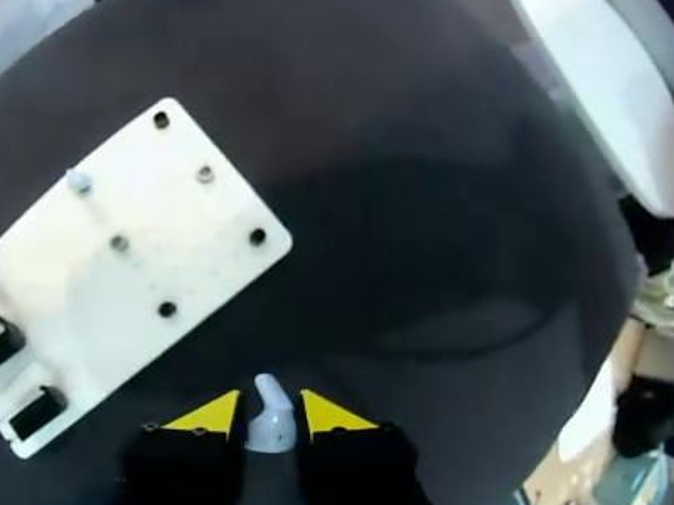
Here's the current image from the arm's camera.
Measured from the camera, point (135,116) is 9.6 in away.
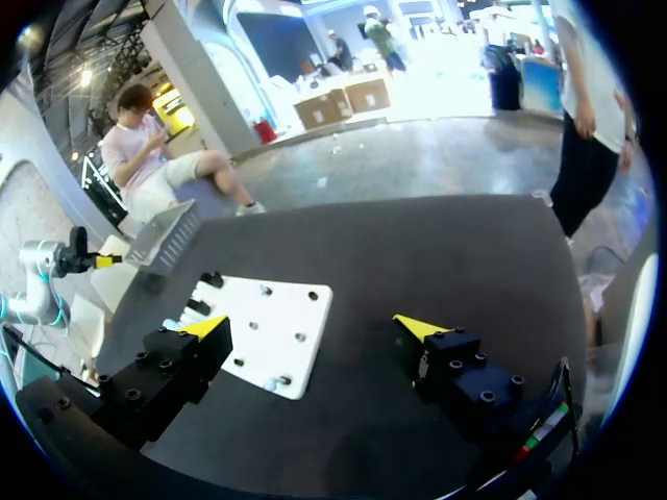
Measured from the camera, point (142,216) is 32.8 in away.
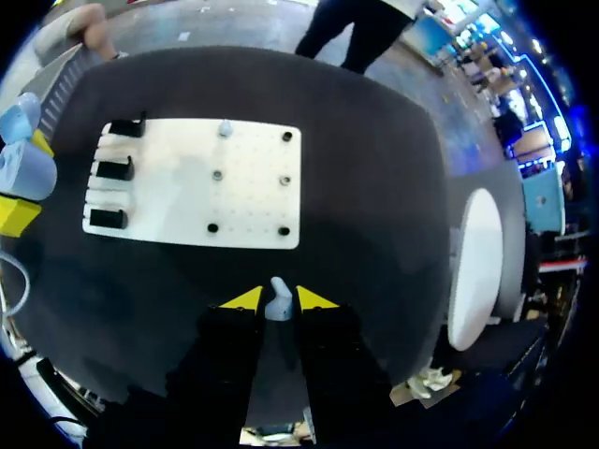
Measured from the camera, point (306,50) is 30.4 in away.
